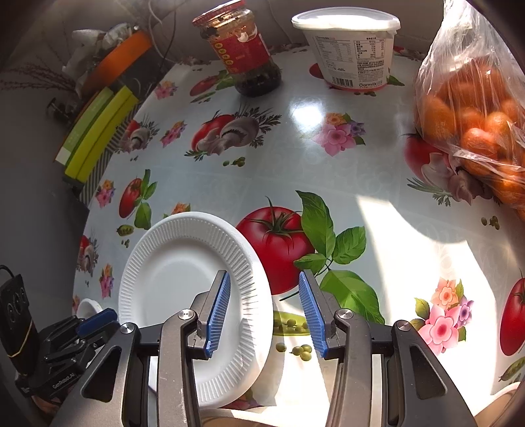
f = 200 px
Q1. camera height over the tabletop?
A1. ~137 mm.

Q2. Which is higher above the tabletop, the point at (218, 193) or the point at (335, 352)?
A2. The point at (335, 352).

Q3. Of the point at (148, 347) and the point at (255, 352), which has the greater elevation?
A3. The point at (148, 347).

